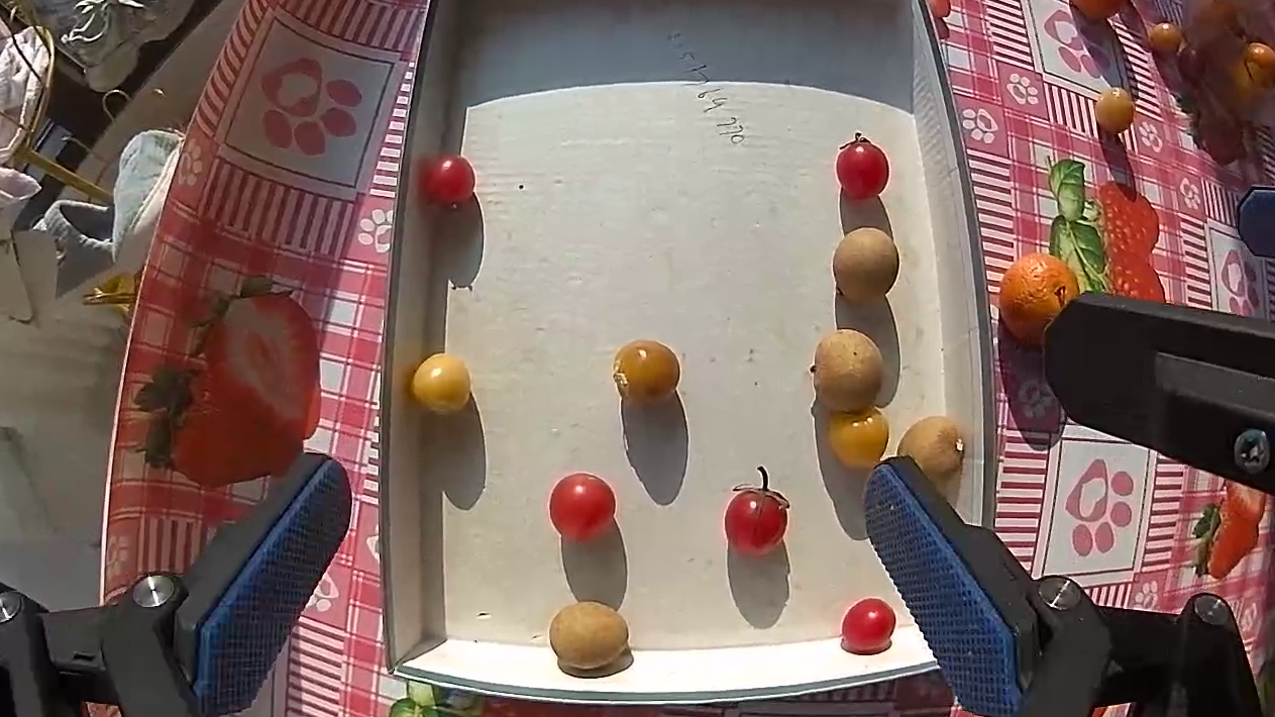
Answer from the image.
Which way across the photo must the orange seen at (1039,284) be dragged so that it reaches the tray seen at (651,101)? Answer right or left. left
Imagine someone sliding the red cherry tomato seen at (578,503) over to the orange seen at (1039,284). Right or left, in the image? right
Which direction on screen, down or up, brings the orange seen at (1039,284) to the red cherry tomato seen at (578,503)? down
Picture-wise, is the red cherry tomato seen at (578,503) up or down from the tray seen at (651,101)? down
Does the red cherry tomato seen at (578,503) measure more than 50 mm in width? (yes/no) no
